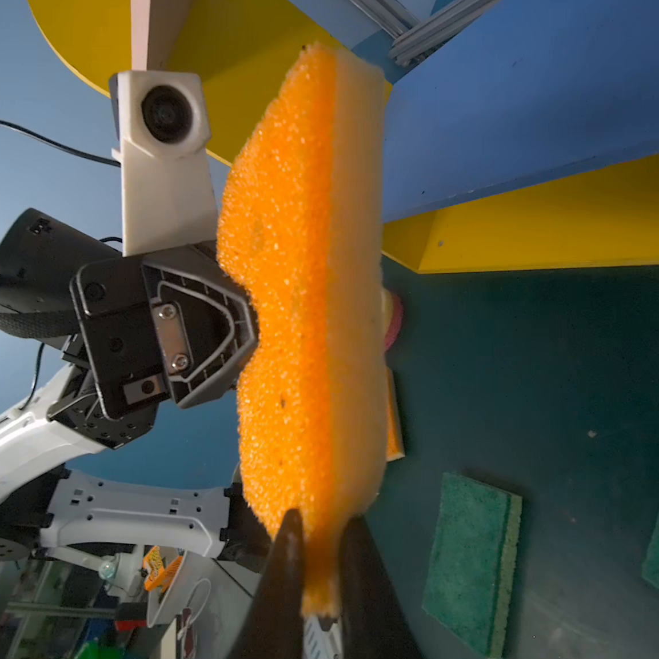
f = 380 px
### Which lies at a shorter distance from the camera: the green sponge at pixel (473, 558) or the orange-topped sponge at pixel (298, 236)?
the orange-topped sponge

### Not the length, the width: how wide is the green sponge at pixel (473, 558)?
approximately 7.3 cm

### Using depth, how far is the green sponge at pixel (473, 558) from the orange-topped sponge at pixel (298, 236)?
approximately 34.9 cm

